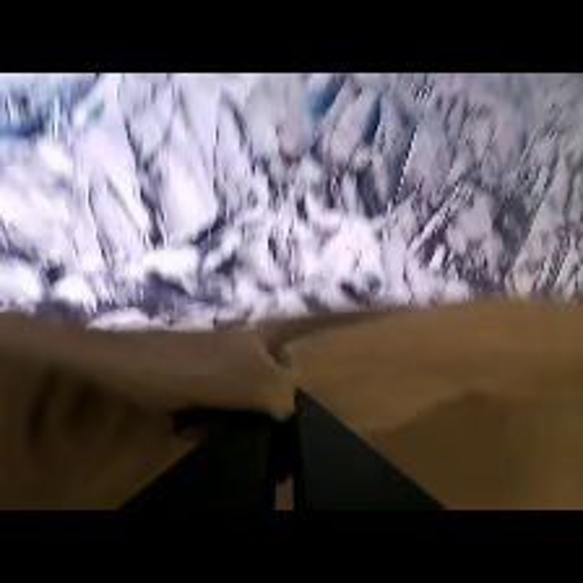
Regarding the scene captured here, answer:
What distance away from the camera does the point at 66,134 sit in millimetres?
363

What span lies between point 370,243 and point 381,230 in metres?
0.016

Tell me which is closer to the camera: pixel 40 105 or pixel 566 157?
pixel 40 105

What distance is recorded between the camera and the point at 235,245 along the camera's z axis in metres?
0.410

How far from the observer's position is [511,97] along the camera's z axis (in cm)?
60.0

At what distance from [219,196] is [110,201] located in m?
0.074

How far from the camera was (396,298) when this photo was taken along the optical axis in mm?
480

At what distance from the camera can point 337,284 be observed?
45.0 centimetres

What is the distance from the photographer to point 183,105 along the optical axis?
0.410 meters

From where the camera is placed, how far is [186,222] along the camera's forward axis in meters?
0.394

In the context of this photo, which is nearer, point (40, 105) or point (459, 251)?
point (40, 105)

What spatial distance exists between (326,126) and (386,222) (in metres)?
0.087

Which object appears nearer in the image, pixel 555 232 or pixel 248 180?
pixel 248 180

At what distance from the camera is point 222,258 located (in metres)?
0.403

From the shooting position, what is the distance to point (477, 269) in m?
0.533

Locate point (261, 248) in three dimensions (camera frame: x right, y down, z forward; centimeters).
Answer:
(-0.8, -3.6, 42.1)

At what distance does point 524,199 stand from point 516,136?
0.062 m

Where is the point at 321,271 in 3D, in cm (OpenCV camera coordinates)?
(3.4, -2.1, 44.4)

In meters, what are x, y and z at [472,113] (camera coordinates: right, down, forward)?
(0.181, -0.171, 0.566)

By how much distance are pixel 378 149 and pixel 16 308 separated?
0.301m
